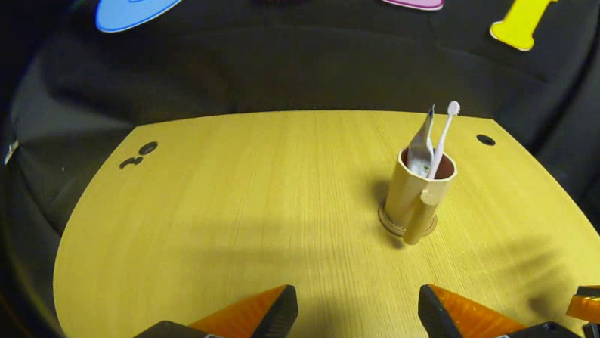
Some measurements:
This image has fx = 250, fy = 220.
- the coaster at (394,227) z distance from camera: 30.8 centimeters
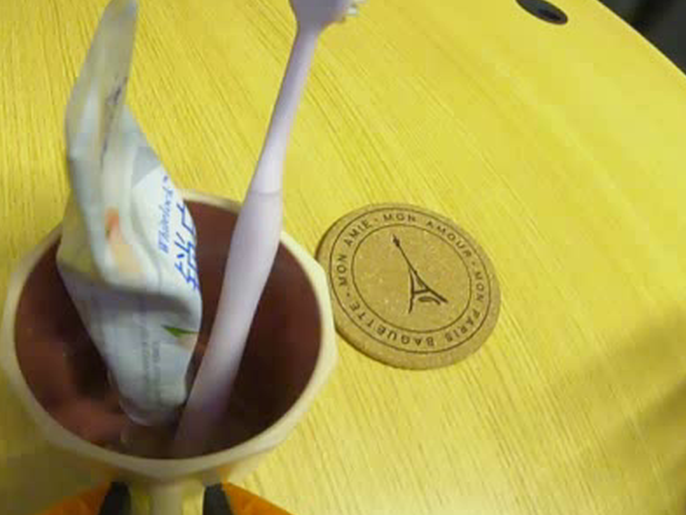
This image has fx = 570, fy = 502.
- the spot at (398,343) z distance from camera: 24.2 centimeters
